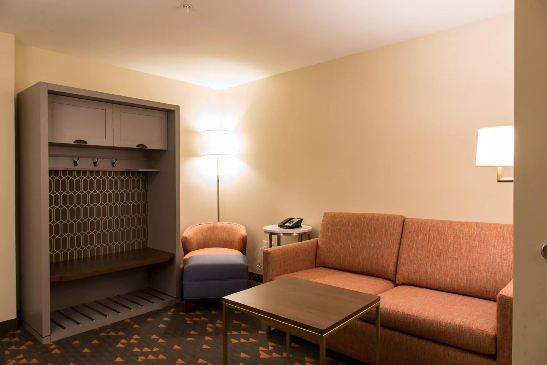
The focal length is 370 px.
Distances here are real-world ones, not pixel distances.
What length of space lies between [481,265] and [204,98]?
3.60 m

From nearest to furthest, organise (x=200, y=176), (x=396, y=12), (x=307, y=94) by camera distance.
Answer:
(x=396, y=12)
(x=307, y=94)
(x=200, y=176)

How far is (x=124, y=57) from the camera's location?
361cm

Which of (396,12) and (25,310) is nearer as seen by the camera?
(396,12)

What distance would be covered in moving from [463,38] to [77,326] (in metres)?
3.92

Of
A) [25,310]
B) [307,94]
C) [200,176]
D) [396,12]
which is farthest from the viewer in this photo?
[200,176]

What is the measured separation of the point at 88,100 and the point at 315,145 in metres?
2.21

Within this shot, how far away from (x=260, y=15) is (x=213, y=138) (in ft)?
6.19

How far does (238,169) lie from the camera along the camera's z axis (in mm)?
4660

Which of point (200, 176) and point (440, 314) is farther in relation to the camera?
point (200, 176)

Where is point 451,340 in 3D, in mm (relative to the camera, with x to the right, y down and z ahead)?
(1006, 888, 2061)

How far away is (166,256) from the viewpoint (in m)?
3.69

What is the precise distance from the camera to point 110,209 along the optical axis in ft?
12.6

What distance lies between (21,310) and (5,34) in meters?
2.35

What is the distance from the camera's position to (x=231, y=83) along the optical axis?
15.1ft

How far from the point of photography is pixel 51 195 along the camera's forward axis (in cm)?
341

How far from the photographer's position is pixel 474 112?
2.83m

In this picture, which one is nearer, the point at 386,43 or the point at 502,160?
the point at 502,160

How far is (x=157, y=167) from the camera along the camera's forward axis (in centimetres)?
400

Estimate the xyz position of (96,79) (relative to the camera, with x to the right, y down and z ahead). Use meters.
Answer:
(-1.82, -1.06, 3.76)

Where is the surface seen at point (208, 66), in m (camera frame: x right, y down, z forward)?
(-0.69, -1.24, 3.89)

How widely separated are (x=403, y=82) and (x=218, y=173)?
2.51 metres

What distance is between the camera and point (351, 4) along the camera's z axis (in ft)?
8.33
